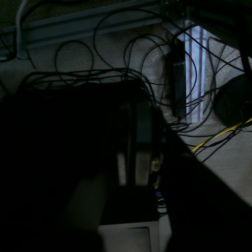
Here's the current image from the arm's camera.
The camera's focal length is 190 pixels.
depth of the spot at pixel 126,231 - 11 inches.
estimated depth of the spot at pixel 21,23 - 20 inches.
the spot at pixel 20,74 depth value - 26 inches.
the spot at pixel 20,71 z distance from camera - 26 inches.
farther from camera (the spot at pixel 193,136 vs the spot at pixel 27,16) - The spot at pixel 193,136.
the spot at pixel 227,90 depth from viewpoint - 26 inches.
